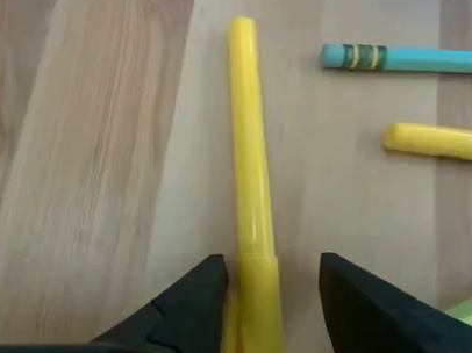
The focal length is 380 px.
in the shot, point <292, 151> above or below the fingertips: above
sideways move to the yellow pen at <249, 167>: left: 0.2 in
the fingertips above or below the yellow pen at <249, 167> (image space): below
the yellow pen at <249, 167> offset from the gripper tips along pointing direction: 0.5 in
